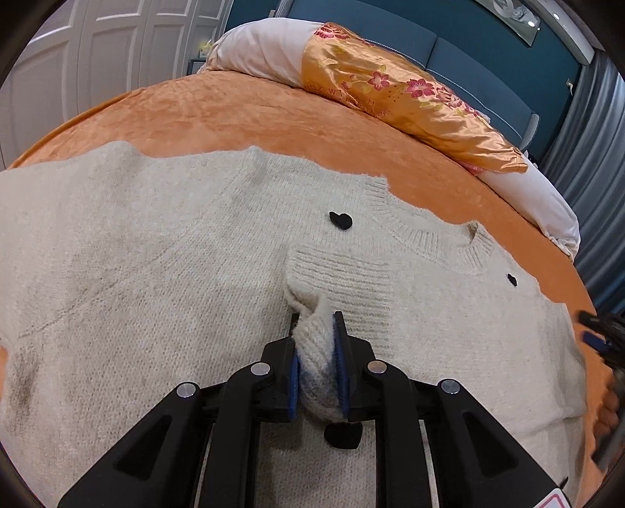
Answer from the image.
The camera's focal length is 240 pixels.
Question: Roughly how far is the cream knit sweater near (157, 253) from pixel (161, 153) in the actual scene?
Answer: around 140 mm

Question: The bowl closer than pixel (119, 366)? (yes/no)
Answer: I don't see any bowl in this image.

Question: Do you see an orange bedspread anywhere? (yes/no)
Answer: yes

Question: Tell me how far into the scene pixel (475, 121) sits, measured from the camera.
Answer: around 483 mm

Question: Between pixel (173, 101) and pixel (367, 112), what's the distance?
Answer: around 514 mm

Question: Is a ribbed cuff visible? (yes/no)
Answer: yes

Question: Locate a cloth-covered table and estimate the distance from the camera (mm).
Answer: I don't see a cloth-covered table.

